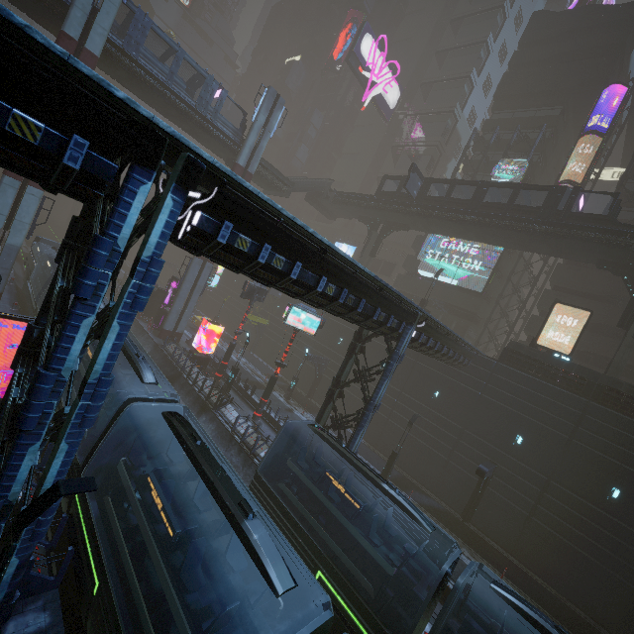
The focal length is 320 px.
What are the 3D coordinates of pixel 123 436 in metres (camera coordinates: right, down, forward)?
(-6.36, 3.92, 10.41)

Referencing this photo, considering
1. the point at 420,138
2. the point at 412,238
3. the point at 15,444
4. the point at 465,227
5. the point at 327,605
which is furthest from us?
the point at 420,138

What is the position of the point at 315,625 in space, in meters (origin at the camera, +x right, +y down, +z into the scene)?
(-0.03, 5.79, 5.95)

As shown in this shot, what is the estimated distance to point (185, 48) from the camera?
79.4m

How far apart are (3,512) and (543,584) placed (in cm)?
2814

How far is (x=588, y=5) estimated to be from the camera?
38000 millimetres

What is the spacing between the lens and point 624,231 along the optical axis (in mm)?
22578

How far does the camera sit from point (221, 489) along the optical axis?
25.3 feet

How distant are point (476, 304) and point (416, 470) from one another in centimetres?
2066

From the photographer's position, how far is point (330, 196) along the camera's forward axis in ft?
138

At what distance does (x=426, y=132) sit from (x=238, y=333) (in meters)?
49.7

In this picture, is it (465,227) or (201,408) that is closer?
(201,408)

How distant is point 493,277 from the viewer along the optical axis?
37.1 m

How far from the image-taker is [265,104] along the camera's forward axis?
3091 centimetres

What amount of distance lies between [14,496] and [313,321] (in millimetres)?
17685

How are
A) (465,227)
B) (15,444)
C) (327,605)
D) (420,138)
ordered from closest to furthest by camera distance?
1. (15,444)
2. (327,605)
3. (465,227)
4. (420,138)

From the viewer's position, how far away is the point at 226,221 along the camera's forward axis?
782 centimetres

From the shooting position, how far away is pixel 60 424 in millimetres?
8117

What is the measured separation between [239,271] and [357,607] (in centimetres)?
1152

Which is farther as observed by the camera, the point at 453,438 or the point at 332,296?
the point at 453,438

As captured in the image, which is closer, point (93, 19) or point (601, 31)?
point (93, 19)

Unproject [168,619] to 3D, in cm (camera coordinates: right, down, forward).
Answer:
(-343, 701, 735)

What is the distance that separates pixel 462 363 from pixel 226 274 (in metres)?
40.4
